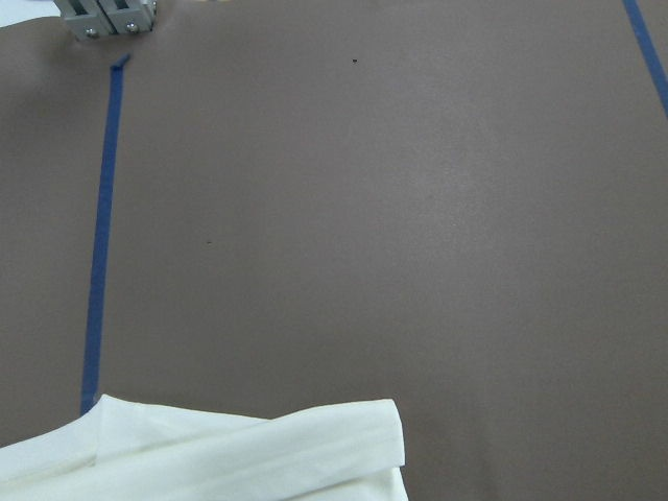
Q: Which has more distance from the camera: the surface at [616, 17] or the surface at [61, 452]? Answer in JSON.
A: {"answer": "surface at [616, 17]"}
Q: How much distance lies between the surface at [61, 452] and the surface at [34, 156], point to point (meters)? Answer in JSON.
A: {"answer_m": 0.212}
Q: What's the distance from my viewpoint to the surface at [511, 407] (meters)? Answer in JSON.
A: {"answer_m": 0.273}
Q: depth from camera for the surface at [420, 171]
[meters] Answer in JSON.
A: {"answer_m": 0.331}
